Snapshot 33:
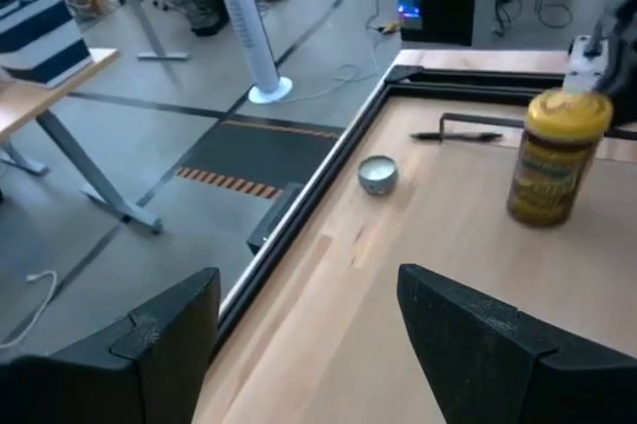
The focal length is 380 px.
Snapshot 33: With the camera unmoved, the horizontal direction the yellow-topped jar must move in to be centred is left.
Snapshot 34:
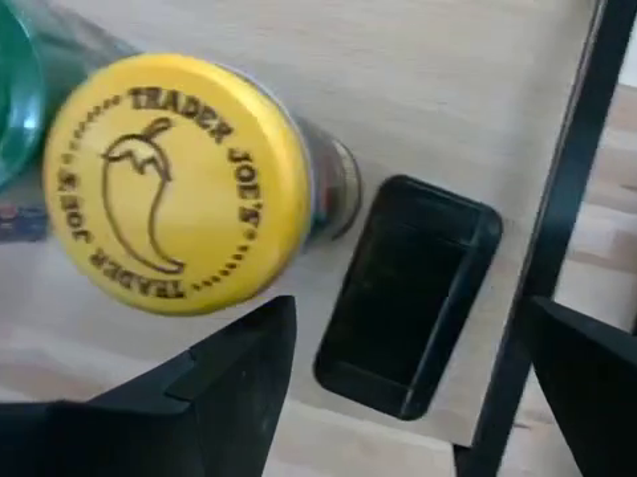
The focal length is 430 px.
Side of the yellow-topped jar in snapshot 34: left.
